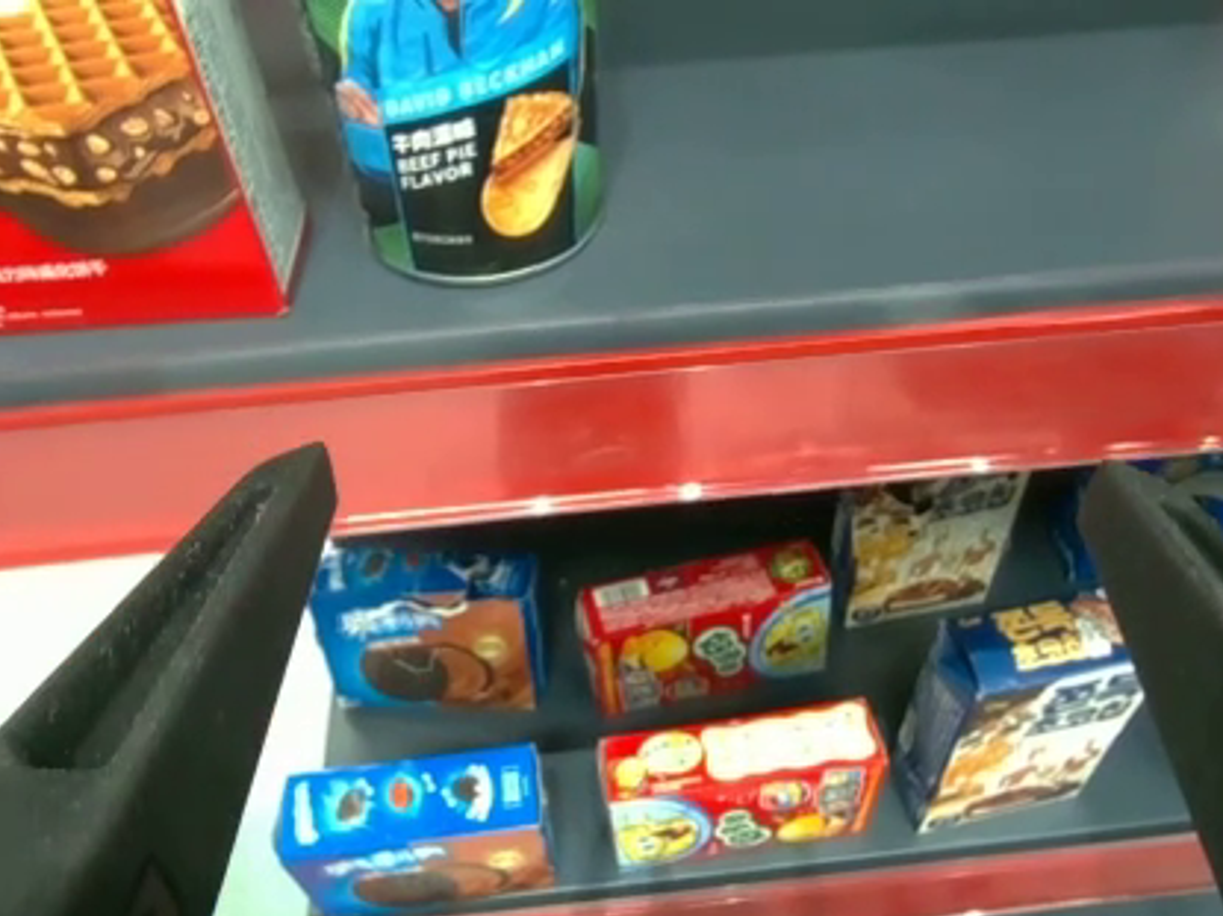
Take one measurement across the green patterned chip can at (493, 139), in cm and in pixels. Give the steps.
Real span ≈ 5.9 cm
Edge pixels: (350, 145), (591, 135)
Span in the image = sqrt((591 - 350)^2 + (145 - 135)^2) = 241 px
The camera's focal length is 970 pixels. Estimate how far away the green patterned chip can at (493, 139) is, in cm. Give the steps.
Distance from the camera = focal length * real span / span in the image = 970 * 5.9 / 241 = 23.7 cm
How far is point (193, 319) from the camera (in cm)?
24.9
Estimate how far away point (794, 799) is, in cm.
53.2
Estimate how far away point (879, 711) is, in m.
0.62
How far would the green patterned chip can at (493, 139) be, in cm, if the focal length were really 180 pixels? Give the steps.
Distance from the camera = focal length * real span / span in the image = 180 * 5.9 / 241 = 4.4 cm
